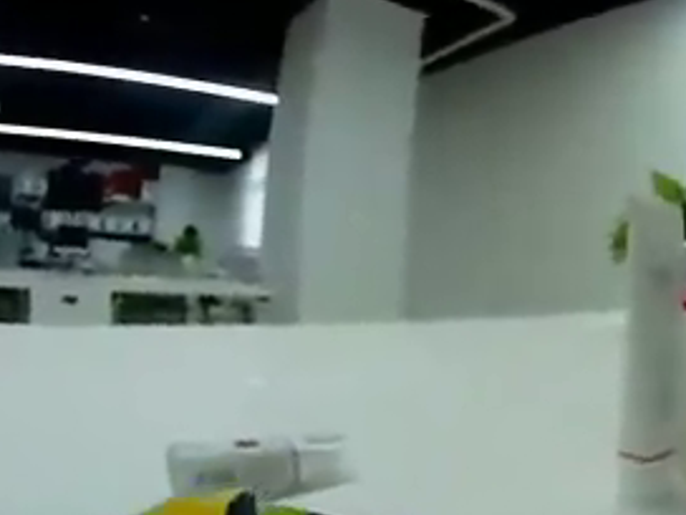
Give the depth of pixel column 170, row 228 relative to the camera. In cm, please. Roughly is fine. Around 547 cm.
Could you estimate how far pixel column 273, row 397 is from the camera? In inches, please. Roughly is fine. 22 in, roughly.
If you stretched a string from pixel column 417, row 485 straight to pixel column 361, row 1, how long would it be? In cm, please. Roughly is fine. I'd say 318 cm.
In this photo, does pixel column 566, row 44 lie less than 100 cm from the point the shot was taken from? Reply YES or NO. NO
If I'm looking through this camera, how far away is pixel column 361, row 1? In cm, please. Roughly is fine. Roughly 303 cm.
